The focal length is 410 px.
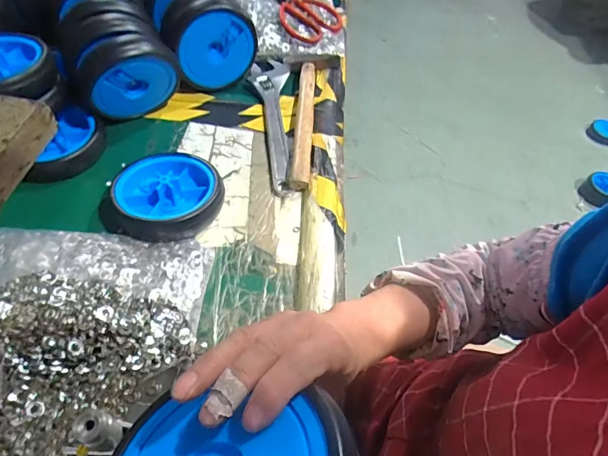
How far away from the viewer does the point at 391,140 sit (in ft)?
5.60

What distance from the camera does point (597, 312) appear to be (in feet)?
0.76

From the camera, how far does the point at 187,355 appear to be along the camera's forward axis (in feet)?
1.35

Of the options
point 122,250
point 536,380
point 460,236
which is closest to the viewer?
point 536,380

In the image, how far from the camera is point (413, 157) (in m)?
1.62

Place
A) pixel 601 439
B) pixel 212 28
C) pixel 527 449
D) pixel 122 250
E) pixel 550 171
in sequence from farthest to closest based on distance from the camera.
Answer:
pixel 550 171 → pixel 212 28 → pixel 122 250 → pixel 527 449 → pixel 601 439

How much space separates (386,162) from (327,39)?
2.973 ft

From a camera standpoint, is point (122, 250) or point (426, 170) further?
point (426, 170)

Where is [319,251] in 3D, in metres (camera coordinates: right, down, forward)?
(0.018, 0.028, 0.482)

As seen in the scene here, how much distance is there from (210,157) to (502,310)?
1.378 feet

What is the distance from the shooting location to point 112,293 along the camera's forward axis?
1.377 ft

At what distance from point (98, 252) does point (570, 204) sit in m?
1.71

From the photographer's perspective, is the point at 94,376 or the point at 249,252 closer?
the point at 94,376

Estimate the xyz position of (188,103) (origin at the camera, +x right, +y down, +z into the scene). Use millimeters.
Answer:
(-183, -197, 647)

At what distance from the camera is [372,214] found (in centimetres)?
145.1

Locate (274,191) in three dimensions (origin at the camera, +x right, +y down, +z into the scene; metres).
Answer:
(-0.040, -0.050, 0.558)

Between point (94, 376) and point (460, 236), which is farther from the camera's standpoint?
point (460, 236)

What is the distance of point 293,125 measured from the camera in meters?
0.63

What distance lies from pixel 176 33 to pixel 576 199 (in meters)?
1.60

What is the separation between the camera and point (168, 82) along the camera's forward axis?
0.58 metres

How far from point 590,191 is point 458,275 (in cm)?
147.5

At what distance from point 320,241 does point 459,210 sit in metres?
1.16

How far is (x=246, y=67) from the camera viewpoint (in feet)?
2.15
